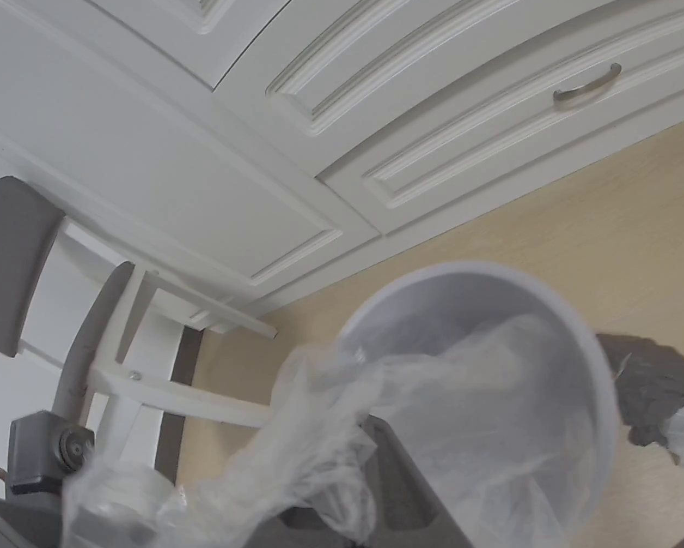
Assess if point column 181, row 197 is at a larger distance from the camera than point column 304, row 99. Yes or no?
=> yes
How far off is point column 126, row 70 from whoever took this picture?
=> Estimated at 25.9 centimeters.
what is distance of point column 407, row 325 to the camera
=> About 26.0 centimeters from the camera.
How much farther away does point column 125, row 143 sit than point column 105, row 363?
=> That's about 10.1 centimeters.
